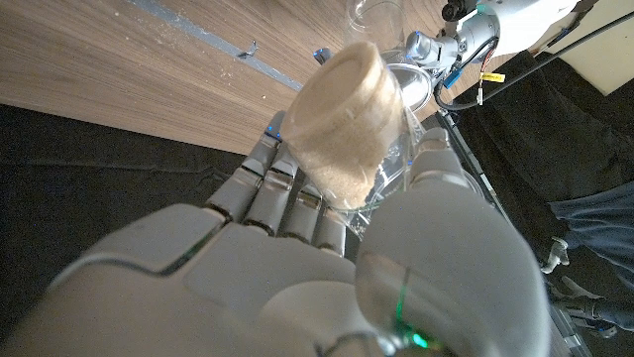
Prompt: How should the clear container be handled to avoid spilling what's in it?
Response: Grip it gently but securely and tilt it slowly, only when you mean to pour.

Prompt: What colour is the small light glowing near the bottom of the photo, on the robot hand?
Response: Green

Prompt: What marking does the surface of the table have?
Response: It has a wood-grain look, with a greyish strip running across it.

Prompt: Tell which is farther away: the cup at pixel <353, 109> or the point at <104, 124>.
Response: point at <104, 124>

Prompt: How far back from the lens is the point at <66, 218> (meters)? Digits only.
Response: 0.360

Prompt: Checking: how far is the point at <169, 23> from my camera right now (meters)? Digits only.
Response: 0.334

